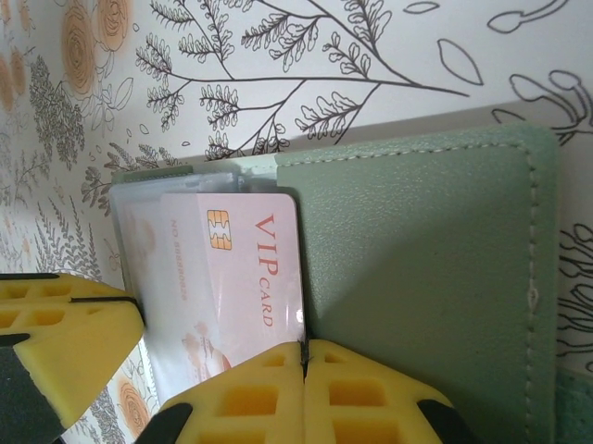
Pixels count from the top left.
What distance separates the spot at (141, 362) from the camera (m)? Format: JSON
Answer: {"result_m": 0.186}
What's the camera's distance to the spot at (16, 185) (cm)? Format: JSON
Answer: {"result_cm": 29.5}
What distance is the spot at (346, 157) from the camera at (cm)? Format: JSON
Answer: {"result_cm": 7.8}
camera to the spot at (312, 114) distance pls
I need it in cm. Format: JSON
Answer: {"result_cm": 8.8}
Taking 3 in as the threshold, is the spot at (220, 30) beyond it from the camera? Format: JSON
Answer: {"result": true}
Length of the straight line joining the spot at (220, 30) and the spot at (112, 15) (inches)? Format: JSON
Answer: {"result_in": 2.8}
